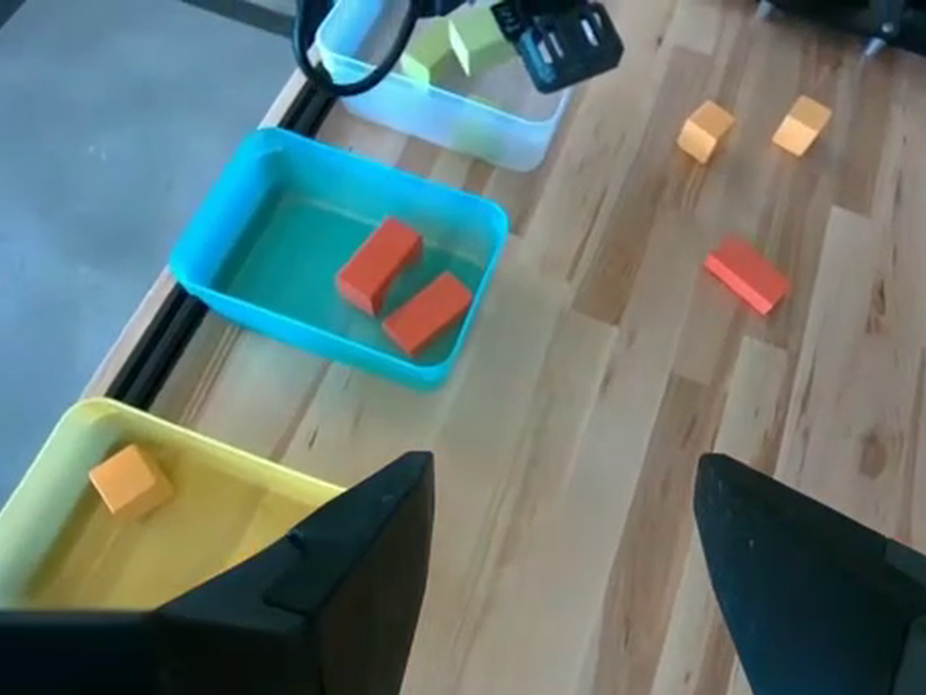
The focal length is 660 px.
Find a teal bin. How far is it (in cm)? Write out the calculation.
Location: (248, 224)
Opposite edges: (199, 207), (480, 303)
Apparent size = sqrt((480 - 199)**2 + (303 - 207)**2) = 297 px
Physical size ~ 19.0 cm
Distance = focal length * physical size / apparent size = 660 * 19.0 / 297 = 42.2 cm
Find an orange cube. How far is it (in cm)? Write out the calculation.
Location: (126, 482)
Opposite edges: (110, 455), (150, 511)
Apparent size = sqrt((150 - 110)**2 + (511 - 455)**2) = 69 px
Physical size ~ 4.1 cm
Distance = focal length * physical size / apparent size = 660 * 4.1 / 69 = 39.2 cm
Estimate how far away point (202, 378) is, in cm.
43.8
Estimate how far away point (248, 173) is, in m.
0.44
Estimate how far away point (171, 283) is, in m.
0.45
